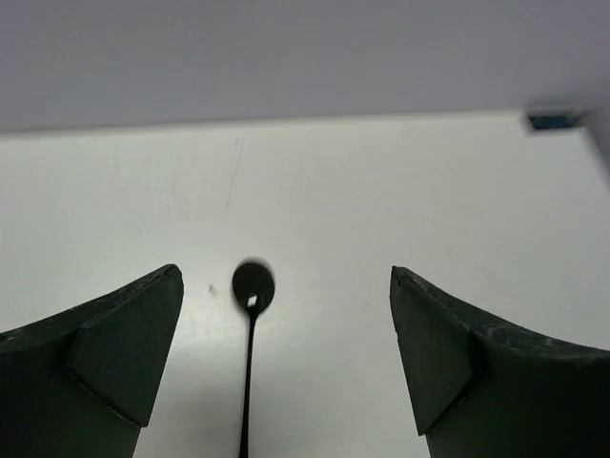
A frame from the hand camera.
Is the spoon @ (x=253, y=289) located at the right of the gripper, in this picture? no
